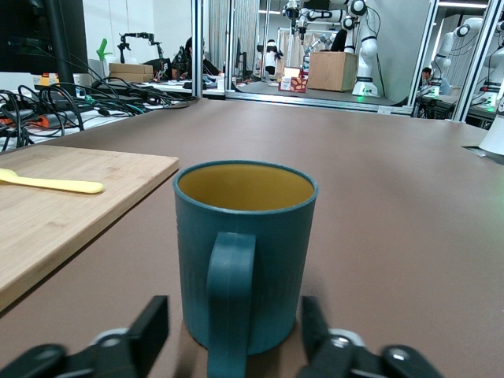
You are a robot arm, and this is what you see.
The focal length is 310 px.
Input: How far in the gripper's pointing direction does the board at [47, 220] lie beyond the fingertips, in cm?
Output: 11
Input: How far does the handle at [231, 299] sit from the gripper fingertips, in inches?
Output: 2
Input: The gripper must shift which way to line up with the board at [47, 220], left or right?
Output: left
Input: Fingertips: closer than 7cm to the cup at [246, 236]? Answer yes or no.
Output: yes
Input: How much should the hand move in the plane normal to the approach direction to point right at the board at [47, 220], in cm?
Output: 17 left / 3 up
